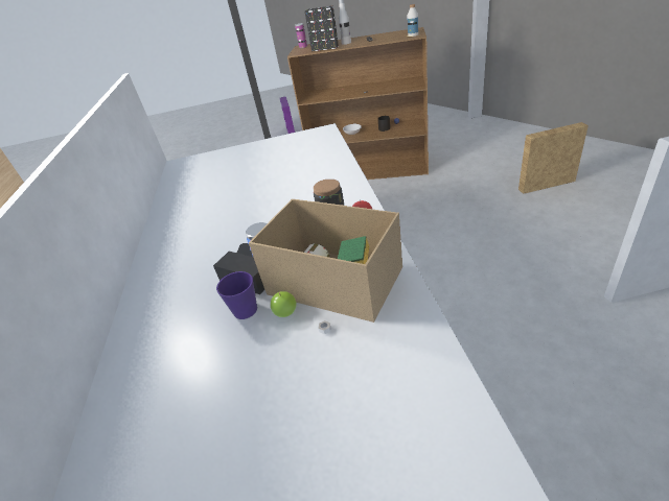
Q: Where along the depth axis is pixel (571,241), counting from the camera?
A: 209.5 centimetres.
Q: Of pixel (391,198) and pixel (278,282), which one is farther from the camera?
A: Pixel (391,198).
Q: Which of these two is further from the camera: pixel (251,498), pixel (239,289)?
A: Pixel (239,289).
